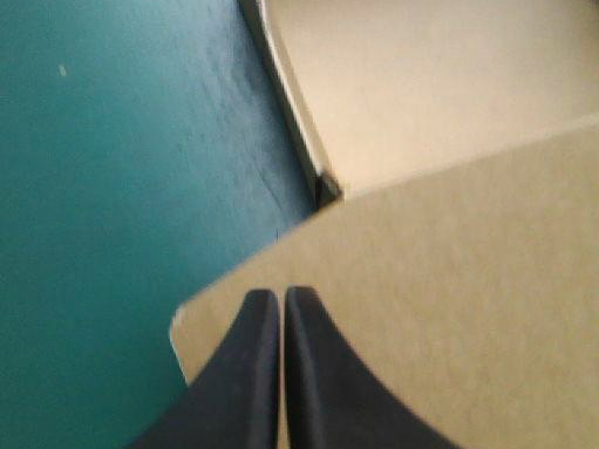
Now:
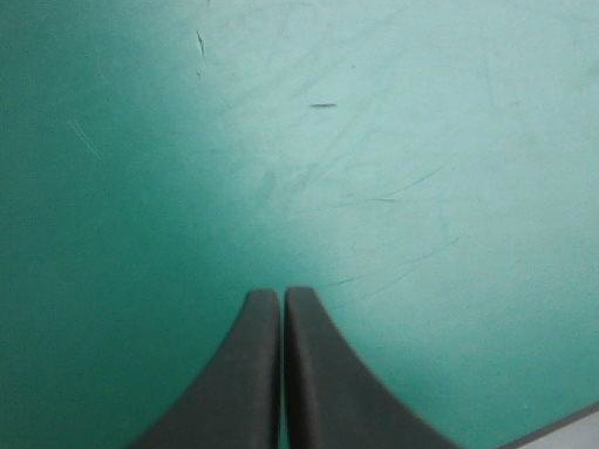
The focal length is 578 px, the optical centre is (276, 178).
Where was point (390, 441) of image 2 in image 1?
on the gripper
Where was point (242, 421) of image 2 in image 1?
on the gripper
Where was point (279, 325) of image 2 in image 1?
on the gripper
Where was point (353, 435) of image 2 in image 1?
on the gripper
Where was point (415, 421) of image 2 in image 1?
on the gripper
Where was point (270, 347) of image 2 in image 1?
on the gripper
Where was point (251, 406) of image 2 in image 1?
on the gripper
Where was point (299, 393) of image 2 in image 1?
on the gripper
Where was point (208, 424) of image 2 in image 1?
on the gripper
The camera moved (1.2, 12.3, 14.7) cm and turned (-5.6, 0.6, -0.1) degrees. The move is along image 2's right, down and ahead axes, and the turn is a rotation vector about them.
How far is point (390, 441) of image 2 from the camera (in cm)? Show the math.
Match in image 1: it moves with the camera, so can't triangulate
Depth by eye: about 6.7 cm
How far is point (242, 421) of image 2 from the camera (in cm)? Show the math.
Match in image 1: it moves with the camera, so can't triangulate
Depth by eye: about 7.1 cm
